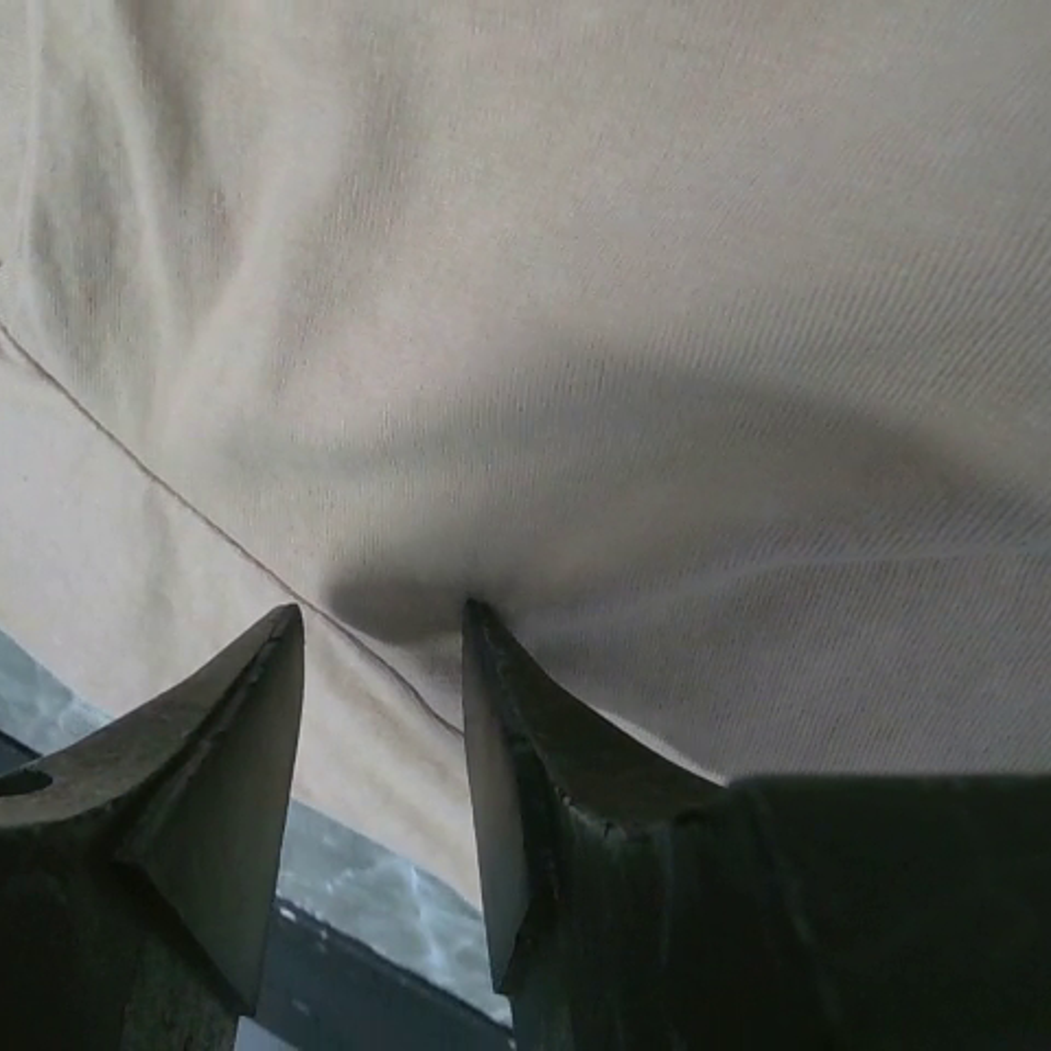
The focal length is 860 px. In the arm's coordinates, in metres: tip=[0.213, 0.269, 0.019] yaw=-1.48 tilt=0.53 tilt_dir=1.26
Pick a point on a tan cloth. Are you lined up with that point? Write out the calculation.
Tan cloth: pixel (660, 327)
Spot straight below the gripper: (399, 604)
Gap right in the picture ~ 0.035 m
Gap up in the picture ~ 0.058 m
Picture right, in the arm's axes = (cos(yaw), sin(yaw)) = (cos(-1.48), sin(-1.48)) = (0.091, -0.996)
Picture up, in the arm's axes = (-sin(yaw), cos(yaw)) = (0.996, 0.091)
Move = gap right * picture right + gap up * picture up = 0.035 * (0.091, -0.996) + 0.058 * (0.996, 0.091) = (0.061, -0.030) m
New position = tip + move = (0.213, 0.269) + (0.061, -0.030) = (0.274, 0.239) m
Length of the move = sqrt(0.061**2 + (-0.030)**2) = 0.068 m
Lined up (within 0.02 m)? 0.068 >= 0.02, so no
